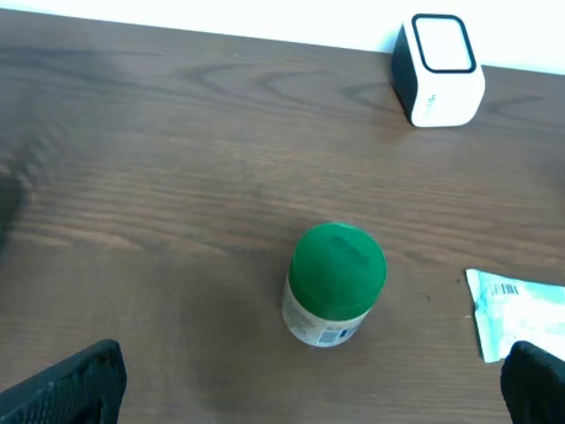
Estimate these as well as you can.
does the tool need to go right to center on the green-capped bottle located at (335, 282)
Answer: yes
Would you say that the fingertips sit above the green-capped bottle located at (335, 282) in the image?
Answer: no
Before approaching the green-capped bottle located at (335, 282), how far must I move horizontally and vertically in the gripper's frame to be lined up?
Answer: right 0.6 in, then down 3.2 in
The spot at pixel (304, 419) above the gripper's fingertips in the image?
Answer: no
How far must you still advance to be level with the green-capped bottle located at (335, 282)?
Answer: 5.9 in
